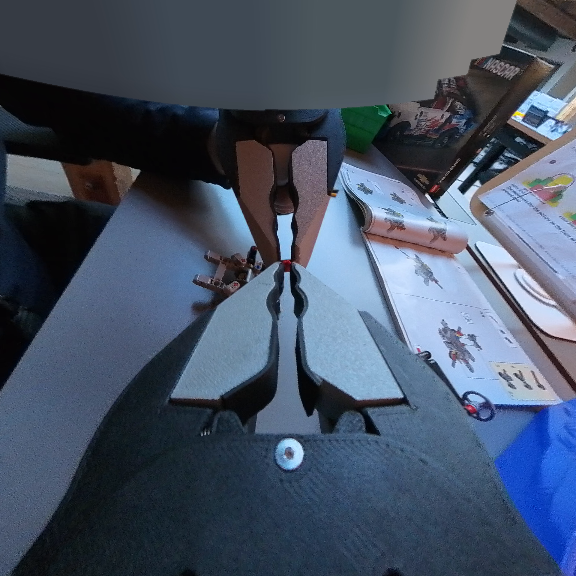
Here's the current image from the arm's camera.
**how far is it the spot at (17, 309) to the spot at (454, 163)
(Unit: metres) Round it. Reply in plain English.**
Estimated: 0.75 metres.

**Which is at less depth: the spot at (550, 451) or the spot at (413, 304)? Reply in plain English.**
The spot at (550, 451), I think.

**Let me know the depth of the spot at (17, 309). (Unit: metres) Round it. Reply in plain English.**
I'd say 0.20 metres.

